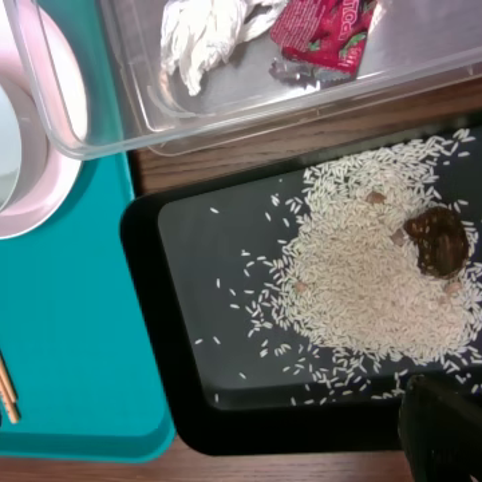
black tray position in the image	<190, 388>
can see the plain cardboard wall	no
